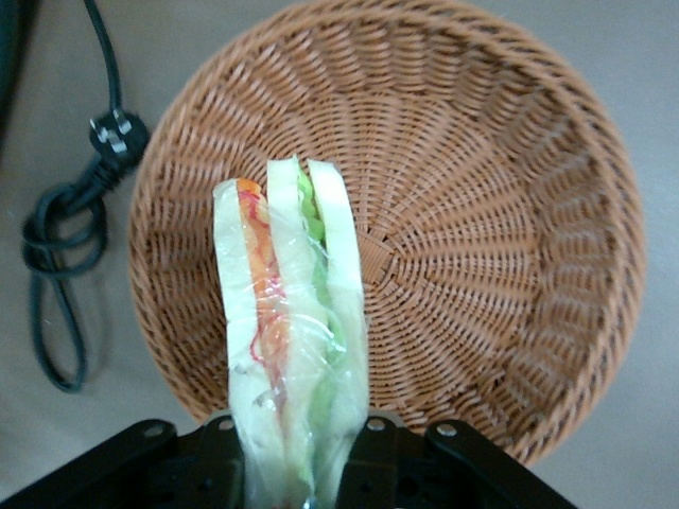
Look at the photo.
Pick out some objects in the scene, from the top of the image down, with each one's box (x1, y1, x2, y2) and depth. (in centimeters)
- brown wicker basket: [129, 0, 645, 463], 25.1 cm
- black power cord: [22, 0, 149, 392], 28.1 cm

